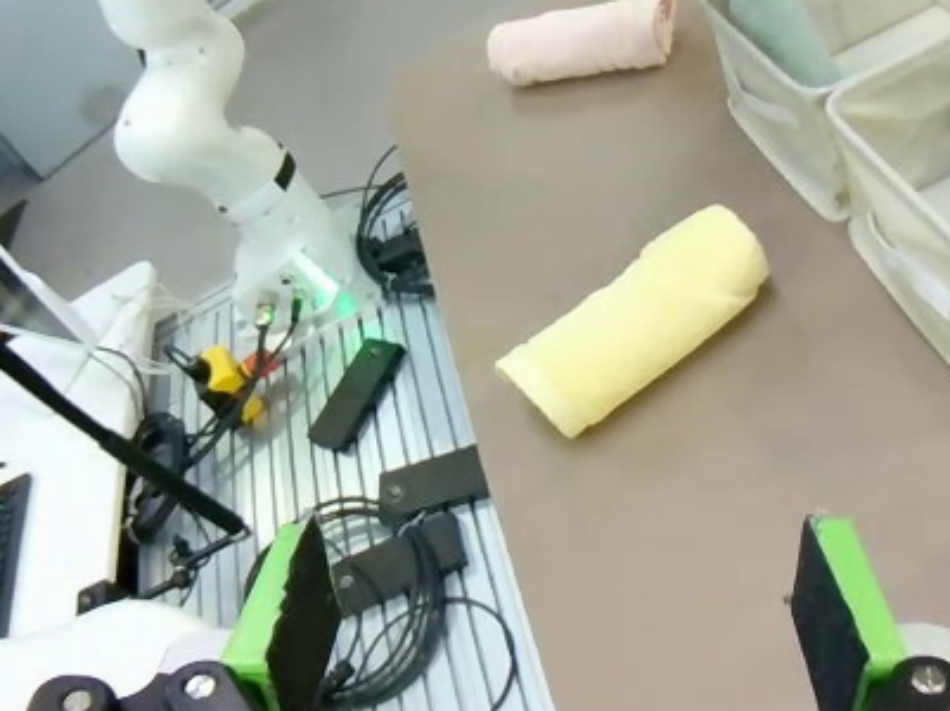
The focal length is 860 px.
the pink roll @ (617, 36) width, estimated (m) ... 0.078
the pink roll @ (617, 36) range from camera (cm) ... 93.0
